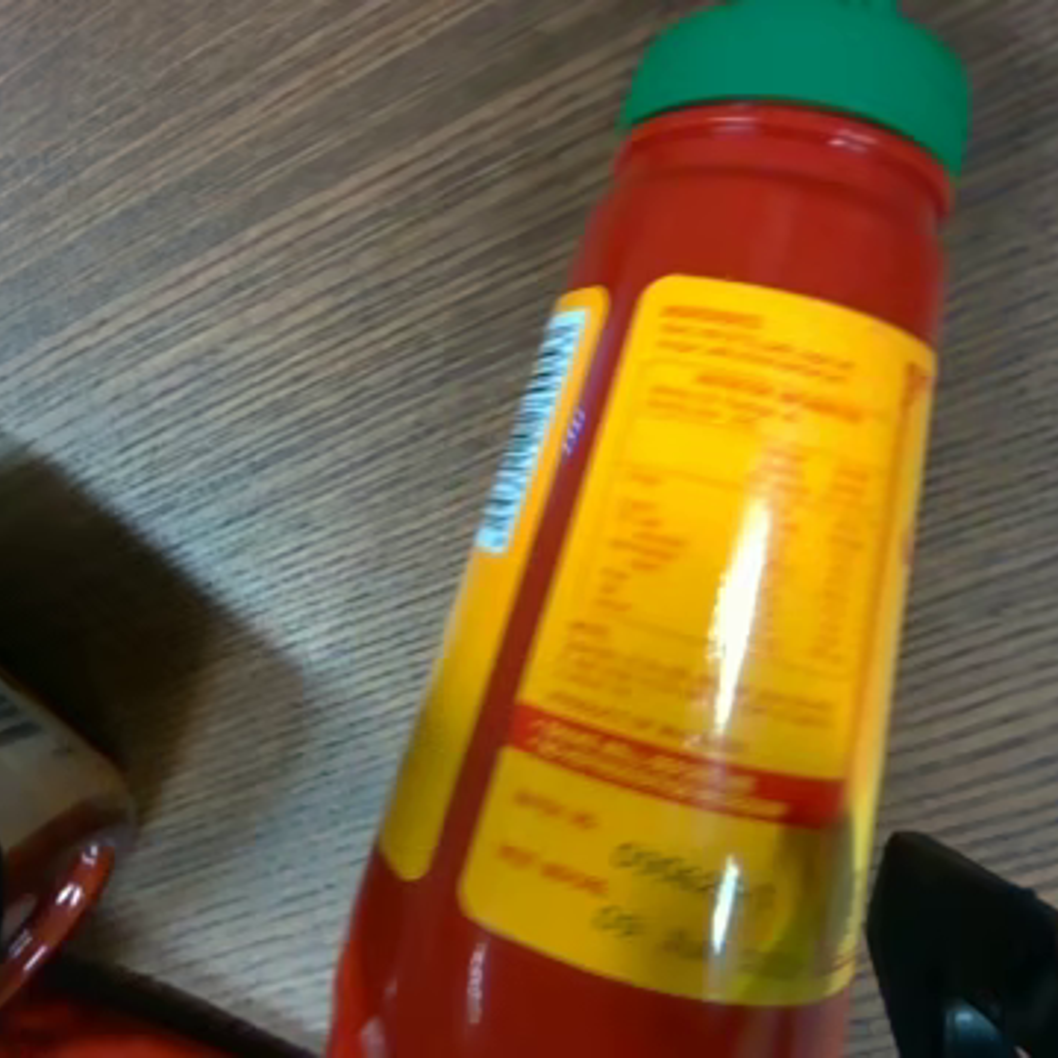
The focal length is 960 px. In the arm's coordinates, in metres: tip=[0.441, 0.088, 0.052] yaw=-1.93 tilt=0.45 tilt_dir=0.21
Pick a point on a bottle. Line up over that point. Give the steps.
Bottle: pixel (609, 909)
Going straight down, the gripper lands at: (453, 844)
Offset right in the image ≈ 0.017 m
Offset up in the image ≈ -0.004 m
Image right, in the arm's axes = (cos(yaw), sin(yaw)) = (cos(-1.93), sin(-1.93)) = (-0.352, -0.936)
Image up, in the arm's axes = (-sin(yaw), cos(yaw)) = (0.936, -0.352)
Move = offset right * image right + offset up * image up = 0.017 * (-0.352, -0.936) + (-0.004) * (0.936, -0.352) = (-0.010, -0.015) m
New position = tip + move = (0.441, 0.088) + (-0.010, -0.015) = (0.431, 0.073) m
Distance to move = sqrt((-0.010)^2 + (-0.015)^2) = 0.018 m
Lined up before the move (within 0.02 m)? 0.018 < 0.02, so yes
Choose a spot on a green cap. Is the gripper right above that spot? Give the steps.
Green cap: pixel (839, 57)
Going straight down, the gripper lands at: (453, 844)
Offset right in the image ≈ 0.040 m
Offset up in the image ≈ 0.085 m
Image right, in the arm's axes = (cos(yaw), sin(yaw)) = (cos(-1.93), sin(-1.93)) = (-0.352, -0.936)
Image up, in the arm's axes = (-sin(yaw), cos(yaw)) = (0.936, -0.352)
Move = offset right * image right + offset up * image up = 0.040 * (-0.352, -0.936) + 0.085 * (0.936, -0.352) = (0.065, -0.067) m
New position = tip + move = (0.441, 0.088) + (0.065, -0.067) = (0.506, 0.021) m
Distance to move = sqrt(0.065^2 + (-0.067)^2) = 0.093 m
Lined up (within 0.02 m)? 0.093 >= 0.02, so no
